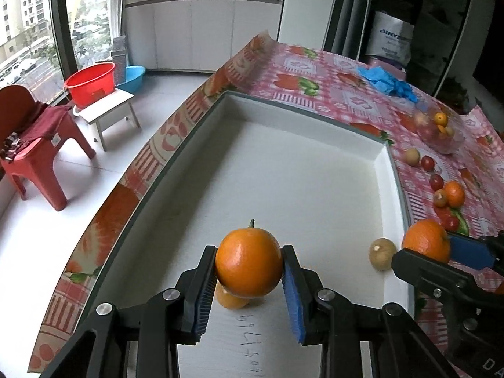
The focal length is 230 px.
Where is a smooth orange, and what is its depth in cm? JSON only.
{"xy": [247, 261], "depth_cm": 9.7}
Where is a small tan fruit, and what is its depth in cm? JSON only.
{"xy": [382, 248], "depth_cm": 16.0}
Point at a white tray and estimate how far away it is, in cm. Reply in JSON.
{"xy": [315, 182], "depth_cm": 22.5}
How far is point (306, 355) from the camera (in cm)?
12.5
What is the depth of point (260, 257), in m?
0.099
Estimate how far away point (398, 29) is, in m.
0.839
